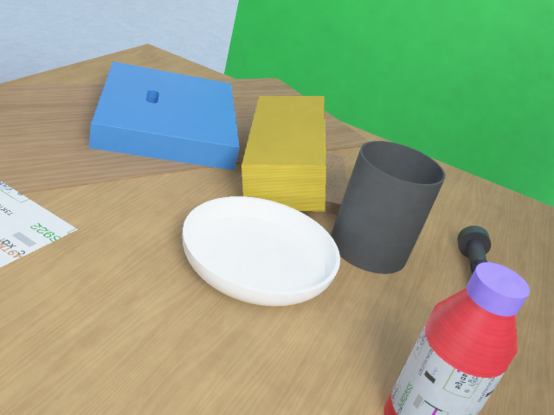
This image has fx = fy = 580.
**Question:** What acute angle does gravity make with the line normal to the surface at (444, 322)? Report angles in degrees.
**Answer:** 63°

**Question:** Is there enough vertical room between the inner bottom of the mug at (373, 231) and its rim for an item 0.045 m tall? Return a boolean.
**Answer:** True

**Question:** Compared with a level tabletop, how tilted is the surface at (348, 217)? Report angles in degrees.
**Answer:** 89°

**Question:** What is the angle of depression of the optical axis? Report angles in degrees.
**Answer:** 31°

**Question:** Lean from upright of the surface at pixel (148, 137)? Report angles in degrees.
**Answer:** 1°

